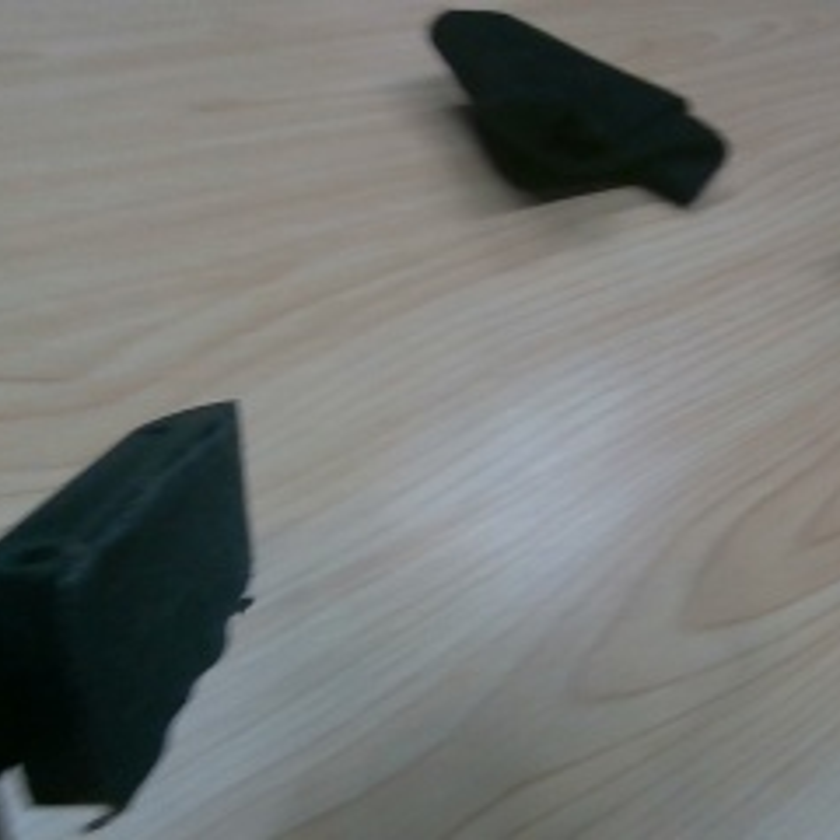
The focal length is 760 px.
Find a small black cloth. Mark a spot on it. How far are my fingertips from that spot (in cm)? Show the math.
Where the fingertips would meet: pixel (562, 464), depth: about 11.2 cm
Small black cloth: pixel (589, 131), depth: about 22.4 cm
Forward = object depth - fingertip depth = 22.4 - 11.2 = 11.2 cm
Right of the fingertips: about 1.9 cm
Down from the fingertips: about -9.2 cm
Distance = sqrt(forward^2 + right^2 + down^2) = sqrt(11.2^2 + 1.9^2 + (-9.2)^2) = 14.6 cm
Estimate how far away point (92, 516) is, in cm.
6.8
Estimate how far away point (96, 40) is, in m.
0.275
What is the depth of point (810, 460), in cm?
18.6
